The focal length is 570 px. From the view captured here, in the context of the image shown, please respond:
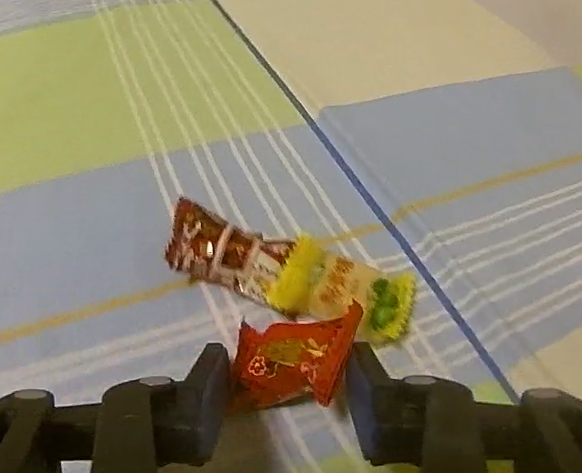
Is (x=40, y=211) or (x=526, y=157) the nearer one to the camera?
(x=40, y=211)

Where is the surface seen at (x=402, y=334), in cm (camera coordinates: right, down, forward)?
(3.8, 3.3, 19.1)

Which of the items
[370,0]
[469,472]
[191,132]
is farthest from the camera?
[370,0]

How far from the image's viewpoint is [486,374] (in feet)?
0.60

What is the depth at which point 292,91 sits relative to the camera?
28.2 centimetres

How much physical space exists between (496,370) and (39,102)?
0.24m

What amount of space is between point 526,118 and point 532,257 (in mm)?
97

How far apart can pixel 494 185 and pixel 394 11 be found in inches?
6.38

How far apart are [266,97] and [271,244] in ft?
0.34

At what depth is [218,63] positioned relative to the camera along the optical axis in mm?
297

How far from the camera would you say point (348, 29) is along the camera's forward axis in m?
0.33

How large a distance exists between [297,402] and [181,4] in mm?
271

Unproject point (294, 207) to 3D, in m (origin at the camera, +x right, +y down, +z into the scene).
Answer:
(0.001, -0.012, 0.229)

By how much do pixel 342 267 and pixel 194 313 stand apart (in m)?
0.05

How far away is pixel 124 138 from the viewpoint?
249 mm

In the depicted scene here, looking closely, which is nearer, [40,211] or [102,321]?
[102,321]

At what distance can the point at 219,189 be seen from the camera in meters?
0.23

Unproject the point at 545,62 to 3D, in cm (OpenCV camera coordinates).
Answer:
(15.9, -10.7, 32.0)

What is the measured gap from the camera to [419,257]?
0.21 meters

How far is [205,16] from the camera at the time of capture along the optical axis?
1.086 ft

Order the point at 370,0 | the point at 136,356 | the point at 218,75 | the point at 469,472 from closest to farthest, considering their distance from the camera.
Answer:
the point at 469,472 → the point at 136,356 → the point at 218,75 → the point at 370,0

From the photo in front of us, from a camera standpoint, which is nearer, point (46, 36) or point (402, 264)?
point (402, 264)

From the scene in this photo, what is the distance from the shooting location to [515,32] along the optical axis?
343mm
